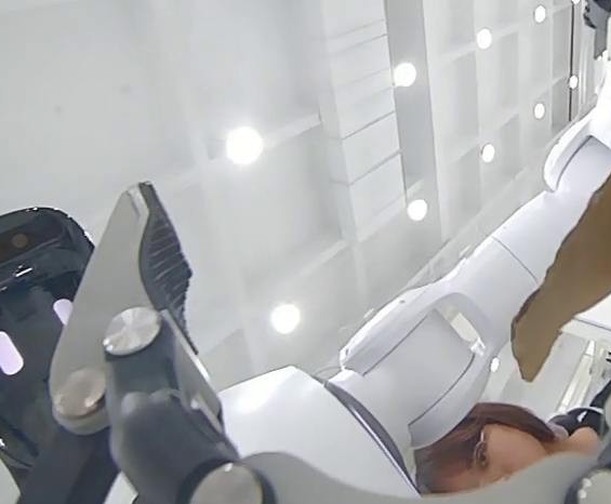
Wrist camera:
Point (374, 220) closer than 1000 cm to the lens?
Yes.
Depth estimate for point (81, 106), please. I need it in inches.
Estimated at 167.8 in.
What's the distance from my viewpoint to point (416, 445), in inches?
About 19.3 in.
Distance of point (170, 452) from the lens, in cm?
I'd say 7.7 cm.
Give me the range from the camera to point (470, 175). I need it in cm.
I'd estimate 605.5 cm.
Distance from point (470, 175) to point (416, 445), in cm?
594.5 cm or so.
